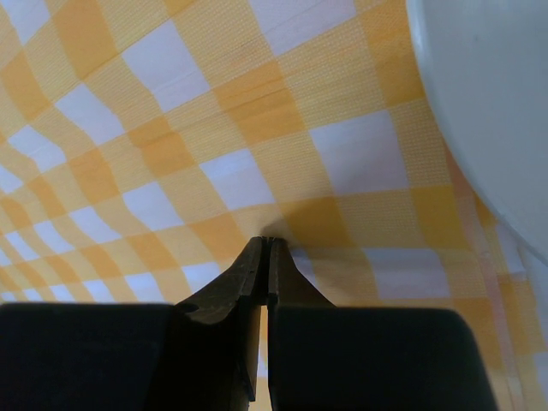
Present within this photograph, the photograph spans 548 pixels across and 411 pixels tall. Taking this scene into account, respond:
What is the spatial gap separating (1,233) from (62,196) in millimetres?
110

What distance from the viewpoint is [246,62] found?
10.6 centimetres

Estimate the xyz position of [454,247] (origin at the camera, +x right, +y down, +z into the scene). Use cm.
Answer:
(5.7, 1.4, 11.0)

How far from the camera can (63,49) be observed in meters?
0.132

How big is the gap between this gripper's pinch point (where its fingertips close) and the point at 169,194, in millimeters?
51

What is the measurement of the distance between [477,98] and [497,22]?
0.65 inches

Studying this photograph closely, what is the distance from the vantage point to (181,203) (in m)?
0.152

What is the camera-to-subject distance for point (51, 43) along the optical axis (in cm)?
13.3

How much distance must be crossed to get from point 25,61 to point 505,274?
0.206 meters

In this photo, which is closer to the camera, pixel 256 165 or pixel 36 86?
pixel 256 165

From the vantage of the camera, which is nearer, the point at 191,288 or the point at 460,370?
the point at 460,370

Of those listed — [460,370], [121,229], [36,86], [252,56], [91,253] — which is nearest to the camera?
[460,370]

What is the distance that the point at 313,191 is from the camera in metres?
0.121

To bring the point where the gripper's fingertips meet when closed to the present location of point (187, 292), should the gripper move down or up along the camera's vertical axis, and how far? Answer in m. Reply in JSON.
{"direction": "down", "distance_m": 0.031}

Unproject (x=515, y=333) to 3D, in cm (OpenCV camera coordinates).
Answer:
(8.2, 4.6, 11.7)

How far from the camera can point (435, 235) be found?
11.0 centimetres

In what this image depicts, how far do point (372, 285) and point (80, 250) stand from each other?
0.604 feet

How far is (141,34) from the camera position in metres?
0.115

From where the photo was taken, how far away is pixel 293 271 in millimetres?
104

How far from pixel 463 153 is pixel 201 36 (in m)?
0.085

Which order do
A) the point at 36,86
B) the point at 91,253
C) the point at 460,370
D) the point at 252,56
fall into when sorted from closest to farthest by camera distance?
the point at 460,370 < the point at 252,56 < the point at 36,86 < the point at 91,253

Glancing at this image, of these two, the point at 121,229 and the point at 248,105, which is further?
the point at 121,229

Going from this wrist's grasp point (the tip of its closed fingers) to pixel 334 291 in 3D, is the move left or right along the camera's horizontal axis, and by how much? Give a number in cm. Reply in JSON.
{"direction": "right", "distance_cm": 2.8}

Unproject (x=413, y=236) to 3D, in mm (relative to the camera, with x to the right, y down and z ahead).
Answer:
(45, 11, 113)

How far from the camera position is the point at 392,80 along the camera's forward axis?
92 mm

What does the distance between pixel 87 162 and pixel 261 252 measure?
103 millimetres

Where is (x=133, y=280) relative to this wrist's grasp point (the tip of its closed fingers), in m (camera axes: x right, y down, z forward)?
(-0.085, 0.028, 0.056)
